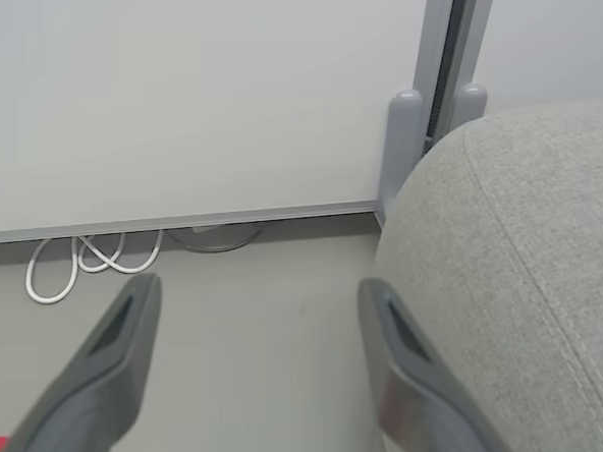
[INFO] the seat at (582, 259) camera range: 0.238 meters
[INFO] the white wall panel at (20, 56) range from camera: 0.517 meters
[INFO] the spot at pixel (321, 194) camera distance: 0.693 meters
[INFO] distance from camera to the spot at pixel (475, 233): 0.286 meters
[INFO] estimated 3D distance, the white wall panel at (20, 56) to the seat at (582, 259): 0.548 meters
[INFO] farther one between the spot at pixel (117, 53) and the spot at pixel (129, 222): the spot at pixel (129, 222)
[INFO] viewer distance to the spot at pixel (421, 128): 0.647 meters
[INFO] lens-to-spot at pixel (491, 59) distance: 0.603 meters
